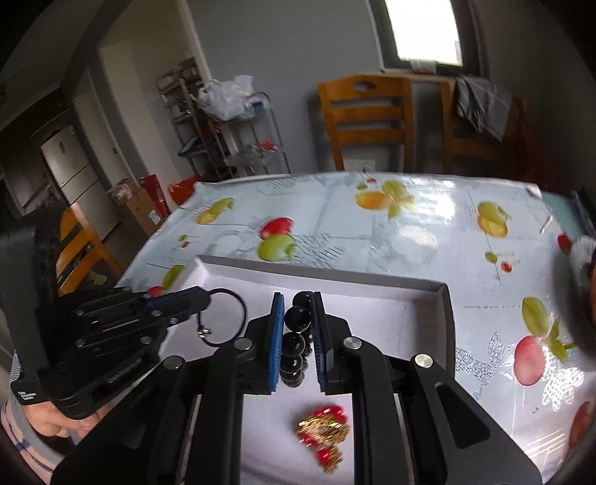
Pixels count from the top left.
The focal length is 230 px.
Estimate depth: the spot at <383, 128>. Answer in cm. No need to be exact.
Approximately 91 cm.
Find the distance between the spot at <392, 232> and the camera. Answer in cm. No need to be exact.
It's roughly 28 cm from the lens.
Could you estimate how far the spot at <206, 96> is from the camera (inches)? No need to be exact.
34 in, roughly.
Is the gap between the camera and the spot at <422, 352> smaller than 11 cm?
Nope
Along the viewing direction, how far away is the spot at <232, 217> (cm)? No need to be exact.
It's roughly 40 cm from the lens.
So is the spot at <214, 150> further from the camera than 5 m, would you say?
Nope
